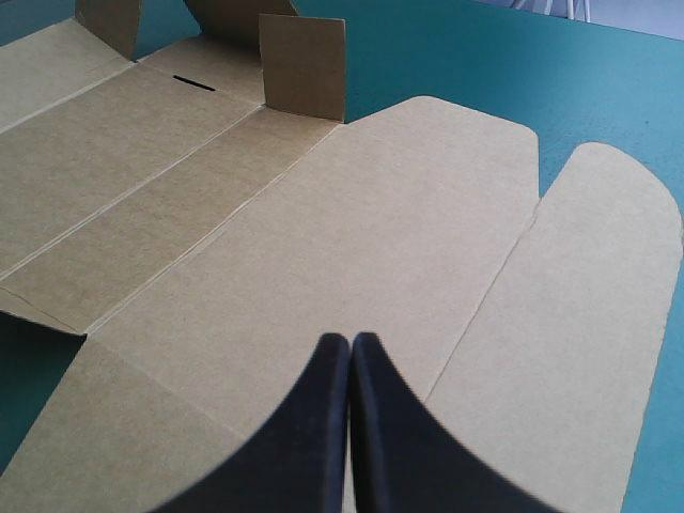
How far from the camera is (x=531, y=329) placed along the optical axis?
0.322 meters

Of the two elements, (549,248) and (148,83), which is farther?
(148,83)

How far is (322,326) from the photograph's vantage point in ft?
1.068

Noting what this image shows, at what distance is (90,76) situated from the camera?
22.69 inches

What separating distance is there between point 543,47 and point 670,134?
199 mm

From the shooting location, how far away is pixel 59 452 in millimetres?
269

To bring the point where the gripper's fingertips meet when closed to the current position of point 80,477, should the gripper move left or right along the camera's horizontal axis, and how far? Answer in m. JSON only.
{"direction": "left", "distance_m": 0.128}

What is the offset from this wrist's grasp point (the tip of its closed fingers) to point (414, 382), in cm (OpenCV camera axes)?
(4.0, 5.2, 17.5)

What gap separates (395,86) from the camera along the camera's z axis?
0.557 metres

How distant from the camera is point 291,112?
0.516 meters

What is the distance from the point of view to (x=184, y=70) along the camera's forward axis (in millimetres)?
589

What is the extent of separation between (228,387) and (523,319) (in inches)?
7.15

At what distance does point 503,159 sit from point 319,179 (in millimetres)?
160

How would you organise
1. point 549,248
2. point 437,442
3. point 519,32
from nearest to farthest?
point 437,442 < point 549,248 < point 519,32

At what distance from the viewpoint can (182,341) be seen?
0.318 meters

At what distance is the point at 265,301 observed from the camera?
1.116 ft

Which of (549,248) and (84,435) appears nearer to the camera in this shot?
(84,435)

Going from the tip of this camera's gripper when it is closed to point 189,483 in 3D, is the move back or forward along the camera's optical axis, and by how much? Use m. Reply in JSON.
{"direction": "forward", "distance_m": 0.135}

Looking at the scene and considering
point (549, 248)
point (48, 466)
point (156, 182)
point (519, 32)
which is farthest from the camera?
point (519, 32)

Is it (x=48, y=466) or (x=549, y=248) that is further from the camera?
(x=549, y=248)

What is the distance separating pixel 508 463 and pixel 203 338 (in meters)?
0.182

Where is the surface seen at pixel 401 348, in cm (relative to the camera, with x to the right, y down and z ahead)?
(3.6, 7.0, 31.3)

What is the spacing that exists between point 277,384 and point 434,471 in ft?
0.786

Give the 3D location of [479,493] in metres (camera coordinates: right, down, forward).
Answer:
(0.016, 0.031, 0.063)

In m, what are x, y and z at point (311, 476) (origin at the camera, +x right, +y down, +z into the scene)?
(-0.004, 0.031, 0.067)

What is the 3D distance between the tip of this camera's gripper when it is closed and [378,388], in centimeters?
3.1

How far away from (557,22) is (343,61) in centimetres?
36.2
